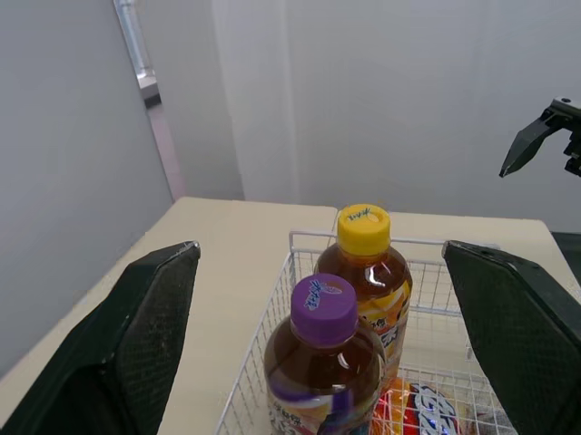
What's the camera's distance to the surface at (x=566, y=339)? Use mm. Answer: 61 mm
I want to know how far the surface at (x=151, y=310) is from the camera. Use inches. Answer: 3 in
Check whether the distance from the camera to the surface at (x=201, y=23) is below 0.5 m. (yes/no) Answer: No
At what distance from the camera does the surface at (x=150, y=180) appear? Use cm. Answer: 85 cm
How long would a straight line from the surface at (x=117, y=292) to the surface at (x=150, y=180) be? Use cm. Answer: 85 cm
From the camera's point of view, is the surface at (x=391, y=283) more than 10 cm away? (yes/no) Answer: Yes
